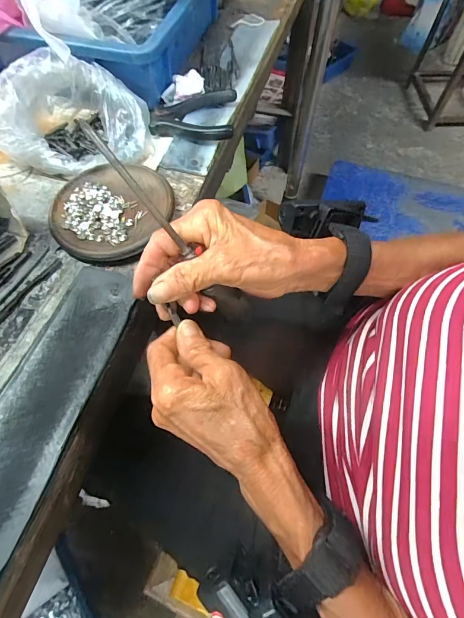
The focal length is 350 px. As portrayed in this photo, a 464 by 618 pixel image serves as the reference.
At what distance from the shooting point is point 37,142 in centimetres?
34.0

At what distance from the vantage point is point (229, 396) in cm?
21.1

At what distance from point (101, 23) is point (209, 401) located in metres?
0.429

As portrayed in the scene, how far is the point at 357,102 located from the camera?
144.6 cm

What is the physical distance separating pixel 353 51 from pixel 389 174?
0.887 m

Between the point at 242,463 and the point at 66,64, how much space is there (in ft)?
1.275

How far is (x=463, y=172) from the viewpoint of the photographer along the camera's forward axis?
124.6cm

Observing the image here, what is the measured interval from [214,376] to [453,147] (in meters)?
1.525

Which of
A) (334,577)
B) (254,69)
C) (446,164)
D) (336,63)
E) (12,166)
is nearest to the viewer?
(334,577)

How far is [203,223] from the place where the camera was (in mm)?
234

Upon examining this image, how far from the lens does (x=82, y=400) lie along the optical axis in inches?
9.54

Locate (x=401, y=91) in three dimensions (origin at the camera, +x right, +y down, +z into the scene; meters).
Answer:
(0.716, -0.921, 1.469)

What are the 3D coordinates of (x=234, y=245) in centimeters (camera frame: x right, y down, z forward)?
(0.1, -4.1, 22.8)

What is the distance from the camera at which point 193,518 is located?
37.3 cm

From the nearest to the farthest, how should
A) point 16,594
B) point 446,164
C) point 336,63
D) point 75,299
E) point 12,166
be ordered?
1. point 16,594
2. point 75,299
3. point 12,166
4. point 446,164
5. point 336,63

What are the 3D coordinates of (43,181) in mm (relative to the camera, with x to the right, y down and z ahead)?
(-197, -133, 358)

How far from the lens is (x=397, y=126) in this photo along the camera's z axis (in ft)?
4.550

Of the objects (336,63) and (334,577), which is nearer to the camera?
(334,577)

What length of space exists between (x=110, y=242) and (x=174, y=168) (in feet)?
0.377

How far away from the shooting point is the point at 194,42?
18.15 inches

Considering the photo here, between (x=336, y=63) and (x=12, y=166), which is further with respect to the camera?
(x=336, y=63)

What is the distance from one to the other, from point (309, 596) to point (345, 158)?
53.93 inches
